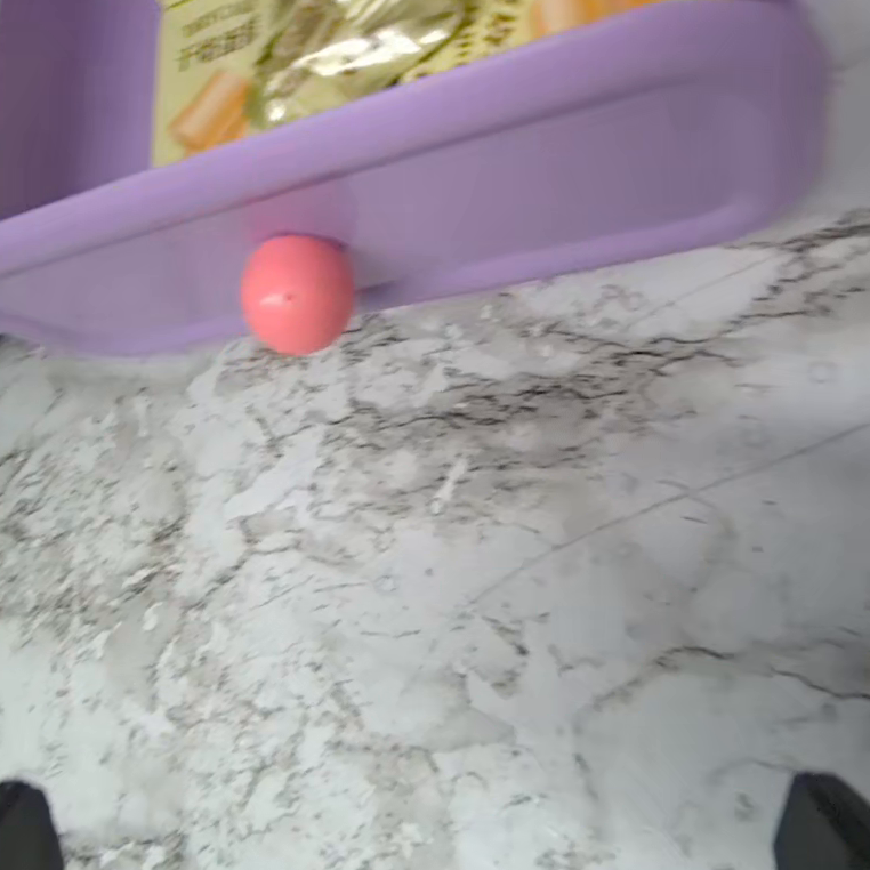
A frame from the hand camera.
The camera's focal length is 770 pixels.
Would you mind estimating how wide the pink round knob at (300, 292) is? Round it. 2 centimeters
